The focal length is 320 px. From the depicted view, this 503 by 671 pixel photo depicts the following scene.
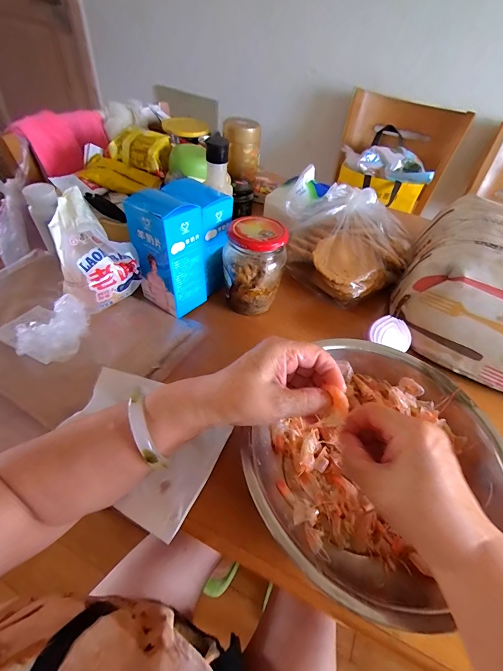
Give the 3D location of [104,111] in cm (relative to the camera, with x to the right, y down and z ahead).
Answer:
(-31.5, -47.8, 67.8)

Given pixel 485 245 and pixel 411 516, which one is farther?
pixel 485 245

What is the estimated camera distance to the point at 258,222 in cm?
44.8

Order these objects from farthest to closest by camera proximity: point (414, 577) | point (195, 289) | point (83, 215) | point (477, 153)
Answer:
point (477, 153), point (195, 289), point (83, 215), point (414, 577)

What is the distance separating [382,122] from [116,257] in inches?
44.90

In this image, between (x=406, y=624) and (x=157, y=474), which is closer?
(x=406, y=624)

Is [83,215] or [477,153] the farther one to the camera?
[477,153]

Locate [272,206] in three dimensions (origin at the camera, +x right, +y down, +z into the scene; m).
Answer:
(0.042, -0.263, 0.645)

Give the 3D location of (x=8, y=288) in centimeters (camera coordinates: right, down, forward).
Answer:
(-35.8, -6.9, 46.7)

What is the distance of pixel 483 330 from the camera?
0.425 meters

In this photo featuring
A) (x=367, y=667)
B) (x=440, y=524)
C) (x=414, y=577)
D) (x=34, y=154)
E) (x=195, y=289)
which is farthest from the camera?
(x=367, y=667)

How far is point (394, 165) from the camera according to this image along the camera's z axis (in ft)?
3.565

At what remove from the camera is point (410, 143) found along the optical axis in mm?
1153

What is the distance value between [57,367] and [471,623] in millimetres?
441

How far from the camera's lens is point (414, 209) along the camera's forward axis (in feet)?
4.046

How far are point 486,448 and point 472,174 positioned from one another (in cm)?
120.4

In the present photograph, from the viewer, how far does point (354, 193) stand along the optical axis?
1.791ft

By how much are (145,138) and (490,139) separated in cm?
115.1

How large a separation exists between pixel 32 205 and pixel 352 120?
3.569 feet

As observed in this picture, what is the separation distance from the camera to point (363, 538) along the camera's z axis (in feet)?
1.004

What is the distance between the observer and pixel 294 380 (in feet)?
0.980

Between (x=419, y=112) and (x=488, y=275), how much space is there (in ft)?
3.162

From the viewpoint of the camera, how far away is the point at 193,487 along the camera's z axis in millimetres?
324
